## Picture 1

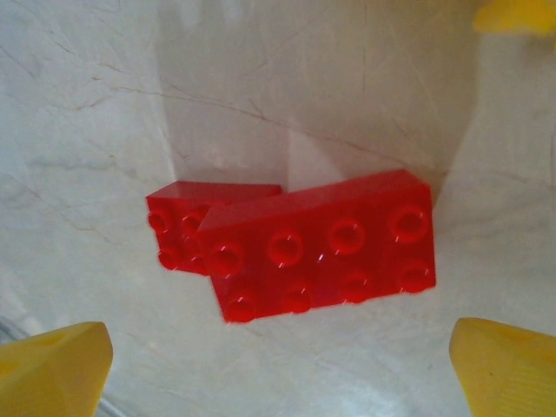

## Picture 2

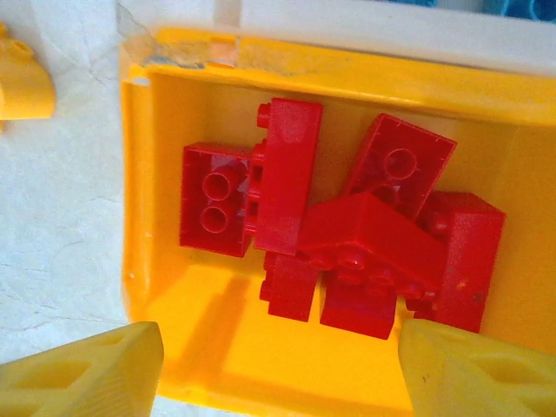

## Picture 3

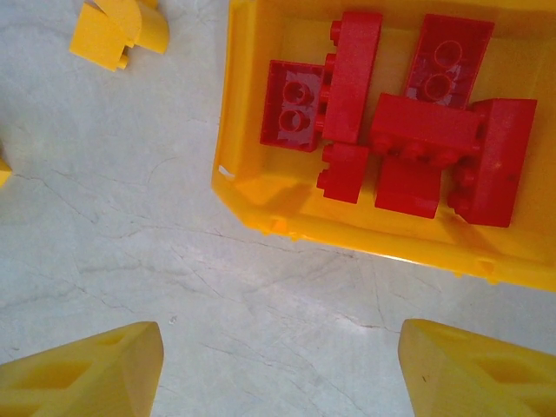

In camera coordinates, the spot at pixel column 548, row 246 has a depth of 14.2 cm.
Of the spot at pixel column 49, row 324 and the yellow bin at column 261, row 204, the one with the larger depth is the spot at pixel column 49, row 324.
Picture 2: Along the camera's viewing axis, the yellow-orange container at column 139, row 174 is 13.6 cm out.
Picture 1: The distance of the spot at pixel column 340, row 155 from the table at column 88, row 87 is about 11.0 cm.
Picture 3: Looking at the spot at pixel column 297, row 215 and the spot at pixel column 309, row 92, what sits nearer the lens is the spot at pixel column 297, row 215.
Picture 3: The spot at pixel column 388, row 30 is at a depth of 19.2 cm.
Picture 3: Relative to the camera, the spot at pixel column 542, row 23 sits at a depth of 15.5 cm.
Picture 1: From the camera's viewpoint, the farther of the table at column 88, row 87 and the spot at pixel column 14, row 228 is the spot at pixel column 14, row 228.
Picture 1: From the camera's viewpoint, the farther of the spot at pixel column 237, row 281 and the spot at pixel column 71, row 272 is the spot at pixel column 71, row 272.
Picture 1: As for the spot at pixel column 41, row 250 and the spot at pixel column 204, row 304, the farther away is the spot at pixel column 41, row 250.
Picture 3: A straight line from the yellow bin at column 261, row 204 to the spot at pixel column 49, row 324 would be 28.2 cm long.
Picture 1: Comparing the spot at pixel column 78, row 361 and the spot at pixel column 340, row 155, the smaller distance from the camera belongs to the spot at pixel column 78, row 361.
